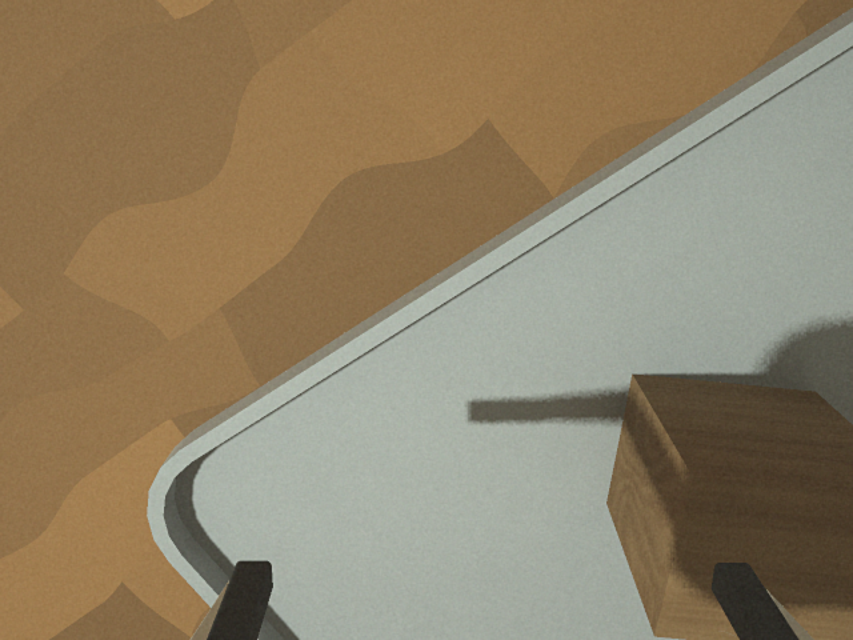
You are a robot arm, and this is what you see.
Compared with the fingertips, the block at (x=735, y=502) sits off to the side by 5.8 cm to the right.
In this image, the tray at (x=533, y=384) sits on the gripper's right.
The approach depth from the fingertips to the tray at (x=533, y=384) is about 7.9 cm.
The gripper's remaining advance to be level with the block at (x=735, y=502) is 1.7 cm.
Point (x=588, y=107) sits 12.8 cm from the gripper's fingertips.
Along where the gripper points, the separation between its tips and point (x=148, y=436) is 8.6 cm.
